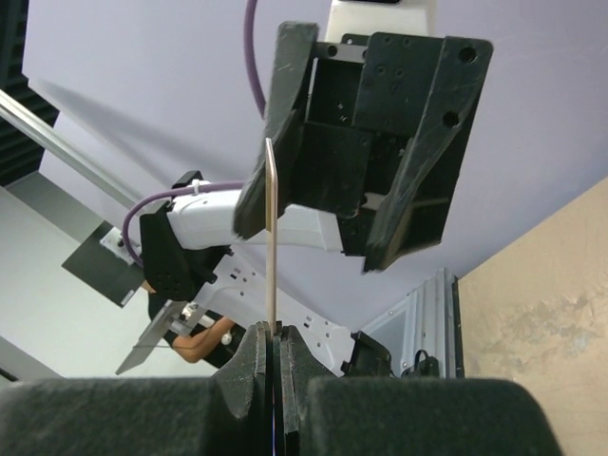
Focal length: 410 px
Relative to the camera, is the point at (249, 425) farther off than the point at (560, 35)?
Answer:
no
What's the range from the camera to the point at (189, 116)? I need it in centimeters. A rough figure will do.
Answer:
About 78 cm from the camera.
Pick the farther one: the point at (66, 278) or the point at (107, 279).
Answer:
The point at (66, 278) is farther.
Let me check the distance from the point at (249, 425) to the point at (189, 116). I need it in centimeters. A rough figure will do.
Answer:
That's roughly 80 cm.
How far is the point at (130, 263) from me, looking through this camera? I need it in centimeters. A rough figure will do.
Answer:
Approximately 127 cm.
